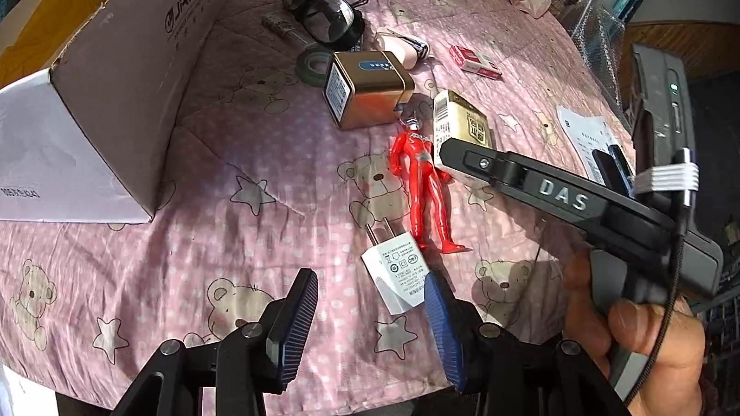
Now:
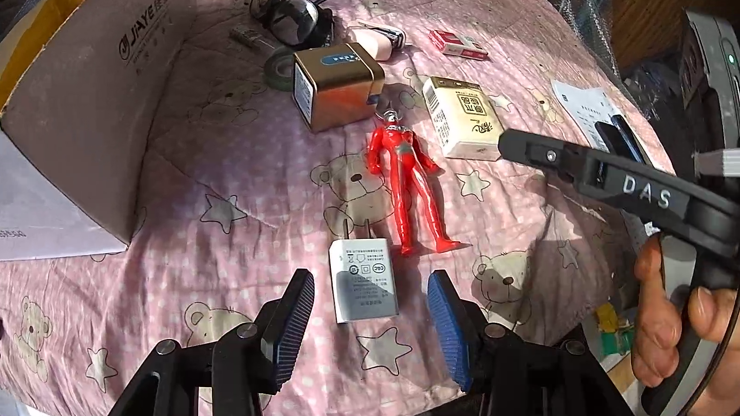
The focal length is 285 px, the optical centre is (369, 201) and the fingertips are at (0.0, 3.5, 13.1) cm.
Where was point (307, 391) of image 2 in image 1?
[322, 369]
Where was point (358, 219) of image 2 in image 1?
[379, 215]
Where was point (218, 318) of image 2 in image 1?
[242, 295]
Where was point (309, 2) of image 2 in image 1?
[345, 3]
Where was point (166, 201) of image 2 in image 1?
[195, 179]
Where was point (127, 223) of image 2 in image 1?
[154, 195]
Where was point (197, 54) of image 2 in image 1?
[228, 37]
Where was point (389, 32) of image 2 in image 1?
[415, 43]
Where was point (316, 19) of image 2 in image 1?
[351, 21]
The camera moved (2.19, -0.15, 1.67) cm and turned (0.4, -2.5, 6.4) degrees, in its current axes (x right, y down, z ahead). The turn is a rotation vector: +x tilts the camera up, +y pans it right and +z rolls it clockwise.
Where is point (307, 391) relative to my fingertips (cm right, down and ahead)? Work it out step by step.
In image 1: (322, 369)
Lens distortion: too large to triangulate
Depth by eye ≈ 12.0 cm
Right of the camera ≈ -3.2 cm
Down from the camera ≈ 9.8 cm
Offset = (right, down, depth) - fingertips = (-3.2, 9.8, 12.0) - (0.0, 3.5, 13.1) = (-3.2, 6.3, -1.1) cm
Between the fingers? no
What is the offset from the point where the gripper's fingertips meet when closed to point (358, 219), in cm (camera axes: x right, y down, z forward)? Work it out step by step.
In image 1: (379, 215)
Lens distortion: small
With the camera's turn undone = (379, 215) rotated by (-0.4, 2.5, -6.4) degrees = (393, 215)
Parallax in x = 393 - 358 = 35 px
Pixels from centre = 393 - 369 = 24 px
Depth = (focal length * move right - pixels from centre * move ahead) / parallax = (285 * 2.19 - 24 * 1.67) / 35 = (624.15 - 40.08) / 35 = 584.07 / 35 = 16.7 cm
Right of the camera = (x - centre x) * depth / focal length = (358 - 369) * 16.7 / 285 = -0.6 cm
Down from the camera = (y - centre y) * depth / focal length = (219 - 201) * 16.7 / 285 = 1.1 cm
Offset = (right, down, depth) - fingertips = (-0.6, 1.1, 16.7) - (0.0, 3.5, 13.1) = (-0.6, -2.4, 3.6) cm
Between the fingers? no
